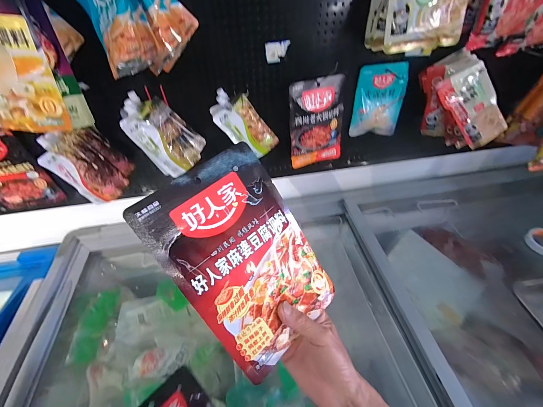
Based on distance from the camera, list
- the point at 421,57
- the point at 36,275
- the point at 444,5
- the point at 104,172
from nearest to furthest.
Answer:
the point at 444,5, the point at 104,172, the point at 421,57, the point at 36,275

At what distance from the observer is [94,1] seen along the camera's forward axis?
433 mm

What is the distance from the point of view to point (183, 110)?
71.5 centimetres

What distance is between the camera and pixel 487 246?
1214mm

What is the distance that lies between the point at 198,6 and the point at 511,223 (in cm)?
144.4

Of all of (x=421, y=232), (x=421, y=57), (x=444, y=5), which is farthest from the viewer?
(x=421, y=232)

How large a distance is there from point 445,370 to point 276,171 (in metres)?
0.620

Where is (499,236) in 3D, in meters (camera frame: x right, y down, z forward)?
(1.039, 0.151, 1.179)

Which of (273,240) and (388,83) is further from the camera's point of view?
(388,83)

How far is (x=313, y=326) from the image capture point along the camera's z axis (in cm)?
30.7

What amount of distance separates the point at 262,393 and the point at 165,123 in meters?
0.656

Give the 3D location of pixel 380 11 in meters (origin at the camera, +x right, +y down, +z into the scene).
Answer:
(0.212, -0.373, 0.502)

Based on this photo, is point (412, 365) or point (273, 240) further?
point (412, 365)

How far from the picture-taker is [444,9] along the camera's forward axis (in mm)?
475

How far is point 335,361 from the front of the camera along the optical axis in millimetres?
297

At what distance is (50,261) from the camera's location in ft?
2.470

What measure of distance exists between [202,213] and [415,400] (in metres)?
0.690

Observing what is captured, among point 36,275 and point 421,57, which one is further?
point 36,275

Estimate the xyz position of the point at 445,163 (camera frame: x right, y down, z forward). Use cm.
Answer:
(66.8, -15.4, 99.4)

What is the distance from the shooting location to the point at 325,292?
0.352m

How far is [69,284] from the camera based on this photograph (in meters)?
0.711

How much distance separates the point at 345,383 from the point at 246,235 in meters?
0.203

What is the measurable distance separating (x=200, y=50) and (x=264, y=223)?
0.594 m
